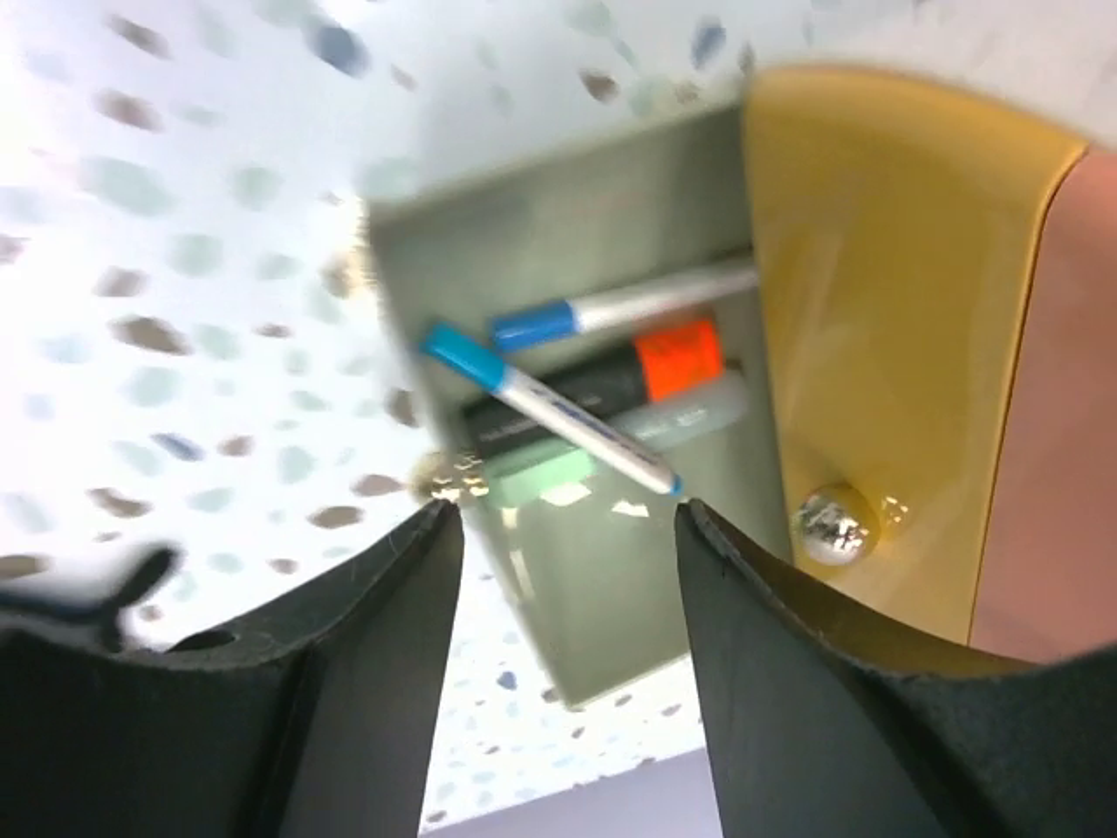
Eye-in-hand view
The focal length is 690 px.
Q1. Between the blue-capped pen and the gold knob, which is at greater depth?
[A] the blue-capped pen
[B] the gold knob
A1. [A] the blue-capped pen

Q2. If I'm looking through this camera, how far away is the black-and-orange highlighter?
[A] 7.3 inches
[B] 22.3 inches
[C] 10.6 inches
[D] 15.3 inches
A2. [C] 10.6 inches

Q3. How wide is the gold knob where the fingers would close on it?
[A] 0.9 inches
[B] 0.4 inches
[C] 1.8 inches
A3. [A] 0.9 inches

